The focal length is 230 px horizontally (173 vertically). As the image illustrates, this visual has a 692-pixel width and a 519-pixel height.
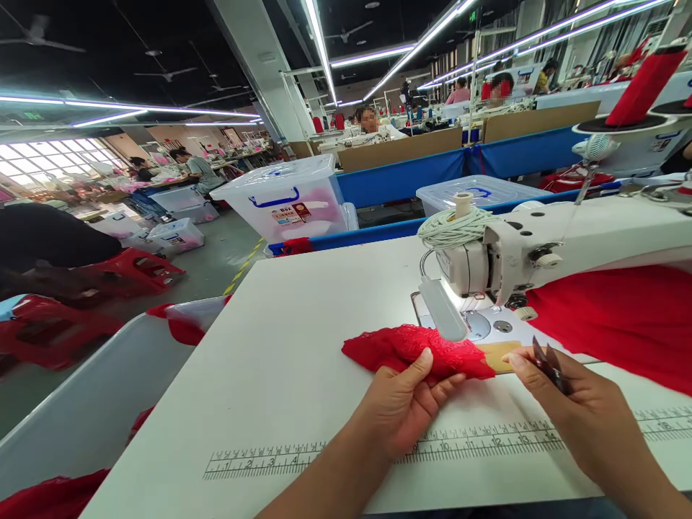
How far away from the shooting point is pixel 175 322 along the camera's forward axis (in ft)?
2.886

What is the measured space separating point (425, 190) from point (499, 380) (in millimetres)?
1200

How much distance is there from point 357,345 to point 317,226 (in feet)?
2.335

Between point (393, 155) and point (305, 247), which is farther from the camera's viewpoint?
point (393, 155)

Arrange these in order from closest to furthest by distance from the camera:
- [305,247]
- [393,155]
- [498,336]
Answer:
[498,336], [305,247], [393,155]

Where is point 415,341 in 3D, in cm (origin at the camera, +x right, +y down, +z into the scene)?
(8.4, 13.0, 26.8)

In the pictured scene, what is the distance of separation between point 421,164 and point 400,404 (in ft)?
5.517

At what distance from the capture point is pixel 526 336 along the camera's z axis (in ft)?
0.932

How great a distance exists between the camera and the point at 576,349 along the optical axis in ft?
0.817

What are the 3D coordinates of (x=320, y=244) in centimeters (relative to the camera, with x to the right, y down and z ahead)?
(-7.2, -5.9, 70.8)

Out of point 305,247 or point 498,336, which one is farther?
point 305,247

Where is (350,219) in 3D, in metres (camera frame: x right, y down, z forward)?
(0.028, -0.251, 1.077)

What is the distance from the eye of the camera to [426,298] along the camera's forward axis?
0.767 ft

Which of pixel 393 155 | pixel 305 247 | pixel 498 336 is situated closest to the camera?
pixel 498 336

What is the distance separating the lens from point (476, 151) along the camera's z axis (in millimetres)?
1436

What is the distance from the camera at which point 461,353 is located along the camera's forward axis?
228mm

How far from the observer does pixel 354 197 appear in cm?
174.3

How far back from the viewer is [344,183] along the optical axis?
153.6cm

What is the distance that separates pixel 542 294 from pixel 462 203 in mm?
242

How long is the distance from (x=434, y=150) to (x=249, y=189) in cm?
121.3

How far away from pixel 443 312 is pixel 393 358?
0.106 meters

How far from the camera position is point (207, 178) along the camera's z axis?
13.514 ft
